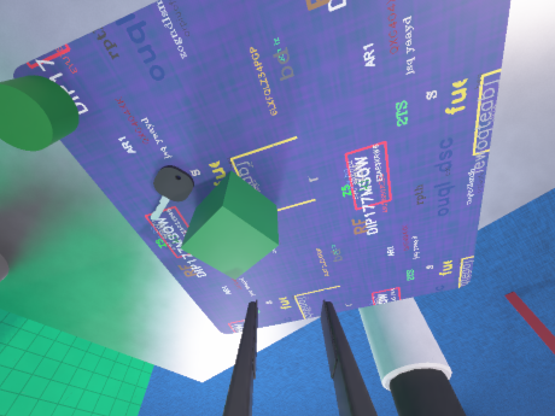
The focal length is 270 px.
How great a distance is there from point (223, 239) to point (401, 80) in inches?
5.77

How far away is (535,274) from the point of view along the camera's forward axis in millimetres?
1263

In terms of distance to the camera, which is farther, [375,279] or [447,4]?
[375,279]

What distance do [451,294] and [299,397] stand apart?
1390mm

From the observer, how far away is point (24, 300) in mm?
275

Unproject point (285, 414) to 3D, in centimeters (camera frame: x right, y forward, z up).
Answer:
(6.2, 219.3, -171.3)

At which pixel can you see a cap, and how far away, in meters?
(28, 111), 0.142 meters

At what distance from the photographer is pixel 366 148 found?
19.0 cm

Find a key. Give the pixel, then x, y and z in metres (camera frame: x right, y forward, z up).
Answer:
[171,187], at (-0.079, 0.198, 0.015)

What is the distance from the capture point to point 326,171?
199 mm

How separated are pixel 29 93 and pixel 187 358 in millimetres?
338

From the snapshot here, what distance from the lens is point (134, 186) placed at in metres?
0.20

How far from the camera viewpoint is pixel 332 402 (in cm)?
206.8

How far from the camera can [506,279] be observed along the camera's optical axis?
127.7 centimetres

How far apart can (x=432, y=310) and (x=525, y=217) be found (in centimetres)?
62.1

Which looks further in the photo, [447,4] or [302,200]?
[302,200]

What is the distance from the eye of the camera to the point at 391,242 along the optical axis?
9.50 inches

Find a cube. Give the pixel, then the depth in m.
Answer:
[232, 227], 0.167 m

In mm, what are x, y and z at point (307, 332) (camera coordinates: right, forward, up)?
(163, 1494, -698)
